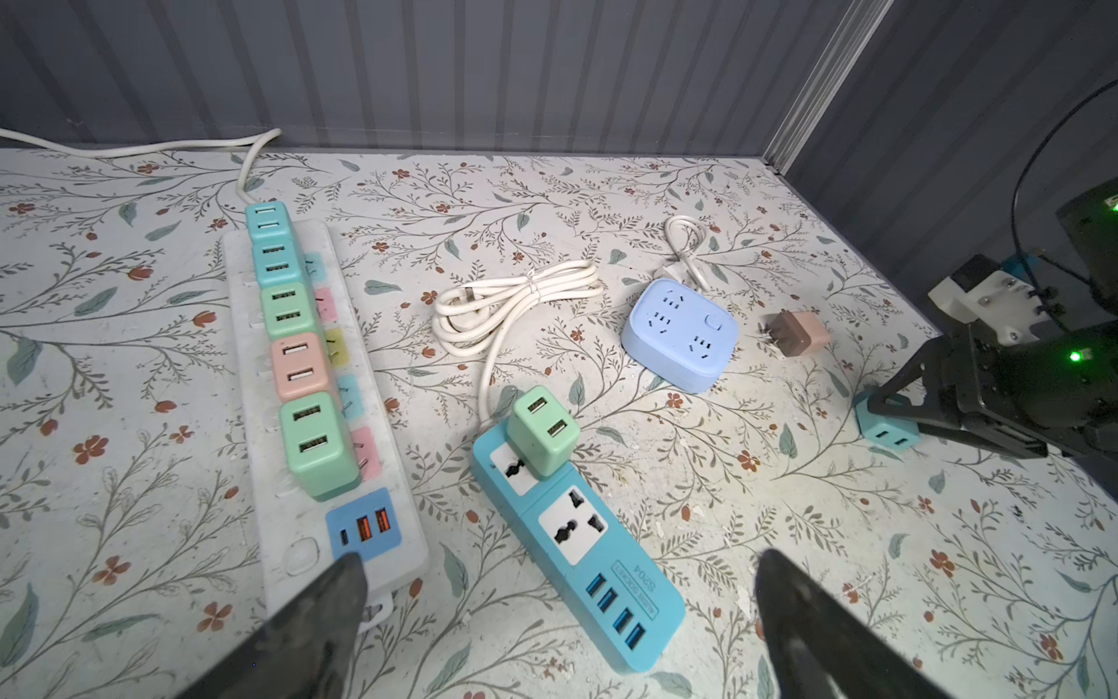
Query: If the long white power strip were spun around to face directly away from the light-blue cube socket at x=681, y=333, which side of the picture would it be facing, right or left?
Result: left
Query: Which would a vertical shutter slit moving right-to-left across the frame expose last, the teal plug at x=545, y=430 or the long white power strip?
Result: the long white power strip
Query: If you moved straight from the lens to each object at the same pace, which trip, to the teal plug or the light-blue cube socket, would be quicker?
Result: the teal plug
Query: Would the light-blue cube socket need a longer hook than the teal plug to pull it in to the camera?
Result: yes
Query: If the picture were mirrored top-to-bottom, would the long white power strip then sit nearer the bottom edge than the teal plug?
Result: no
